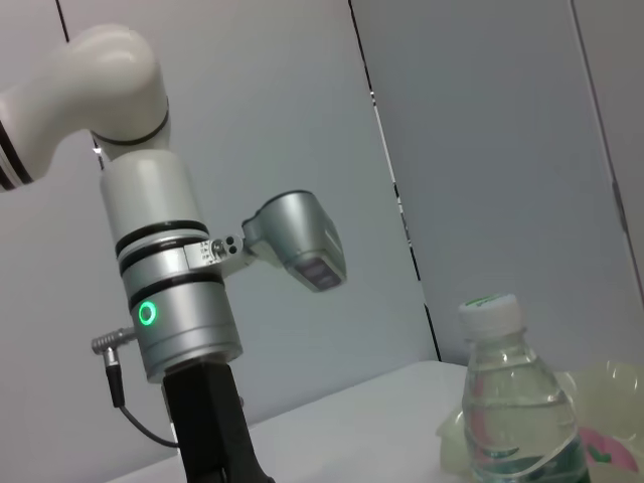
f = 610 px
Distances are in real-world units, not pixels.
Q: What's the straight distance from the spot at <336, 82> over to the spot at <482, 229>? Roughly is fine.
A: Close to 32 cm.
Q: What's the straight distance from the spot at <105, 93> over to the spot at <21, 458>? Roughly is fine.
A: Close to 55 cm.
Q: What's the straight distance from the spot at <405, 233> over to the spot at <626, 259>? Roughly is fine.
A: Close to 39 cm.
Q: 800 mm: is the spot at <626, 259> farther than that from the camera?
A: No
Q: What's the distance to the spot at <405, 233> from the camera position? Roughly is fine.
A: I'd estimate 93 cm.
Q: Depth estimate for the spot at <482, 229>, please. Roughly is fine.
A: Roughly 76 cm.
